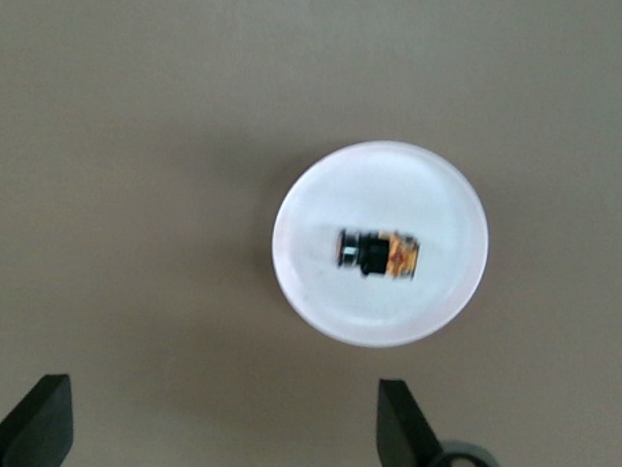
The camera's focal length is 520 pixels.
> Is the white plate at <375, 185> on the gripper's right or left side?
right
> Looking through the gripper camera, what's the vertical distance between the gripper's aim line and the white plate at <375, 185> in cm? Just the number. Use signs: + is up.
4.0
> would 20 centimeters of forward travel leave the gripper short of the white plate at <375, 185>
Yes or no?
yes
